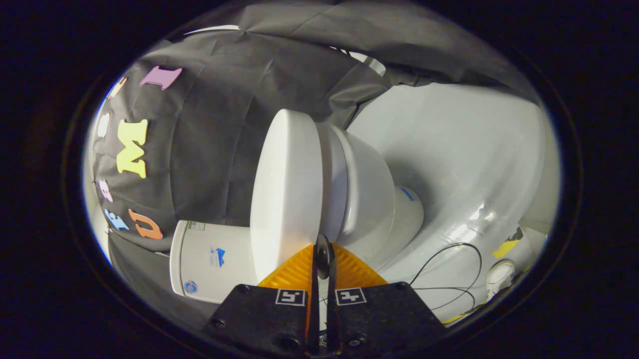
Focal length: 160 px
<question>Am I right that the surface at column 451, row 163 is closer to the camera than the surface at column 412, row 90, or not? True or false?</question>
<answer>True</answer>
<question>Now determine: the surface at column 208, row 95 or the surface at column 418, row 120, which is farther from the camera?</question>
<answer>The surface at column 208, row 95</answer>
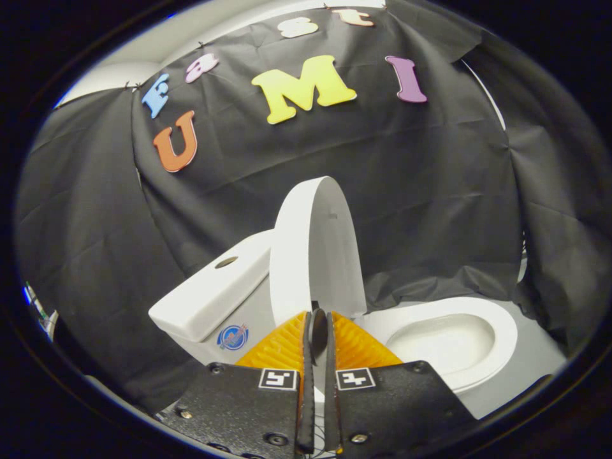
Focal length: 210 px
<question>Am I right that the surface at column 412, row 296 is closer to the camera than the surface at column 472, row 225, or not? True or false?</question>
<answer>False</answer>
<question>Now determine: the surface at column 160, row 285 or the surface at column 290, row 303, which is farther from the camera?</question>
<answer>The surface at column 160, row 285</answer>
